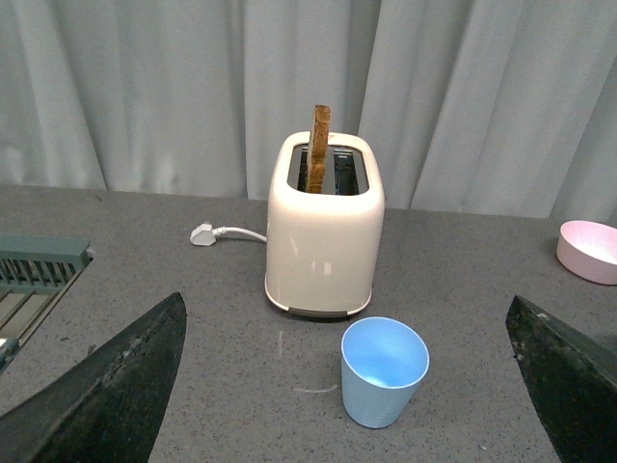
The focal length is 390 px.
closest to cam between pixel 69,339 and pixel 595,283? Tell me briefly.
Answer: Going with pixel 69,339.
Looking at this photo, what's the depth of the bread slice at 320,146? Tell me briefly.
Answer: Roughly 39.3 cm.
How much depth separates pixel 571,442 from pixel 567,67? Tell me briefly.
Answer: Something like 49.8 cm.
